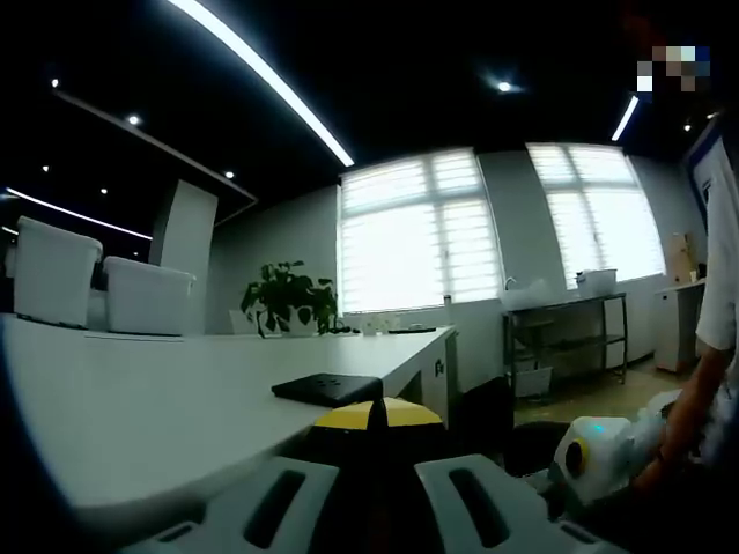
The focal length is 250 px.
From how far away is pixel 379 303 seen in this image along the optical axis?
253.8cm

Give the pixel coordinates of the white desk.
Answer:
(174, 393)

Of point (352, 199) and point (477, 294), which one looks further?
point (352, 199)

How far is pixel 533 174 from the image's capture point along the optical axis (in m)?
2.10

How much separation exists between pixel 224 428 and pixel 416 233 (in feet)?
8.47

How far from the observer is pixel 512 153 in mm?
2224

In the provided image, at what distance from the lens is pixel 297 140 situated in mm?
2549

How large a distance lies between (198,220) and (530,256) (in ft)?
12.72

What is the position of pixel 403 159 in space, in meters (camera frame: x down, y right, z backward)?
(-1.473, 0.408, -2.778)

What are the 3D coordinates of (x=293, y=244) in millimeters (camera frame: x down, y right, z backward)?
(-428, -1007, -3099)

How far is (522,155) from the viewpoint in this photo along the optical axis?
7.149ft

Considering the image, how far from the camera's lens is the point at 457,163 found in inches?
98.64

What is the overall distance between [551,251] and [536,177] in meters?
0.88

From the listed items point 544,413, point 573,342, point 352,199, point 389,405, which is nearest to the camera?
point 389,405

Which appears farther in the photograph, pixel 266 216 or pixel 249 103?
pixel 266 216

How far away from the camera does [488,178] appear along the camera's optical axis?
229.0 cm

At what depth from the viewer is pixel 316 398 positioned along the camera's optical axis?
0.351ft

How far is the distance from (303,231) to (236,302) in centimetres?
153.9
